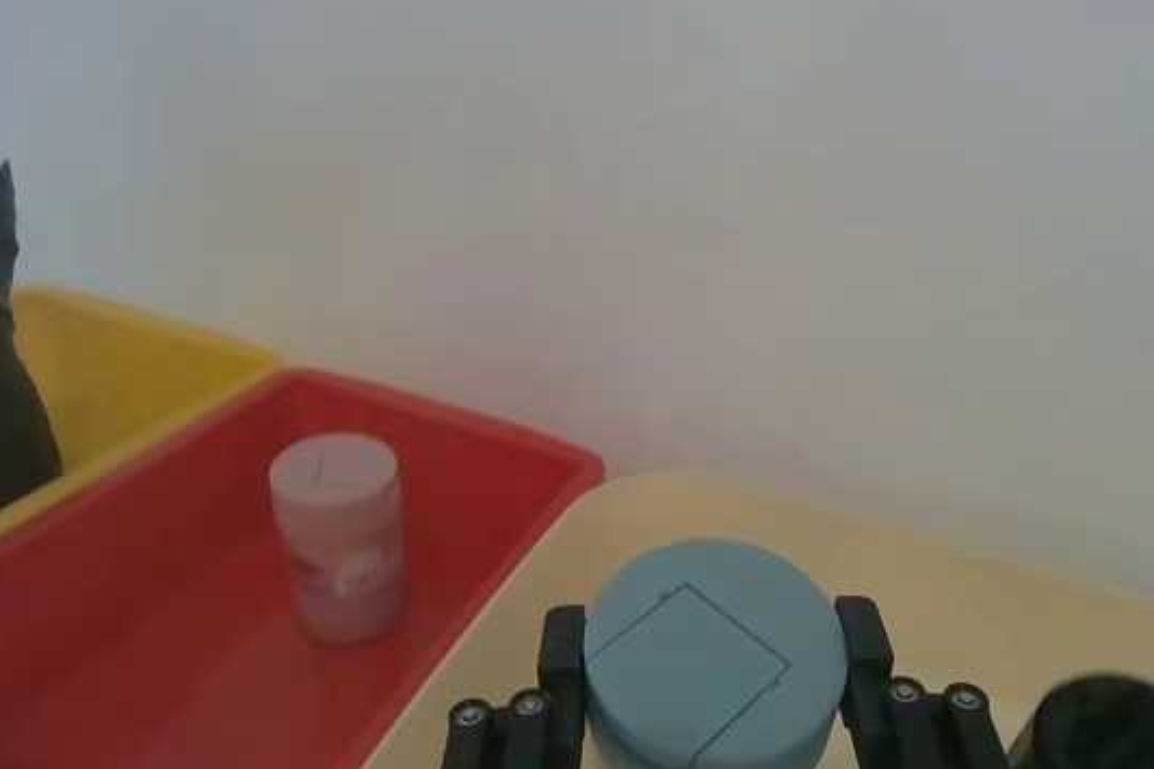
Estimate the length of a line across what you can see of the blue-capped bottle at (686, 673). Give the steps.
Physical size ≈ 4.6 cm
Edge pixels: (588, 677), (846, 669)
Apparent size = √((846 − 588)² + (677 − 669)²) = 258 px
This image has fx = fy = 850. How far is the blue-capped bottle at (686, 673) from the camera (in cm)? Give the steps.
Distance from the camera = focal length × physical size ÷ apparent size = 850 × 4.6 ÷ 258 = 15.2 cm
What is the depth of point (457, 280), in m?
0.464
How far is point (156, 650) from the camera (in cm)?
36.1
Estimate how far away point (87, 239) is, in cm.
54.5
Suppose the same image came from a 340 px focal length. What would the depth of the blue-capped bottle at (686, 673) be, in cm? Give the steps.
Distance from the camera = focal length × physical size ÷ apparent size = 340 × 4.6 ÷ 258 = 6.1 cm
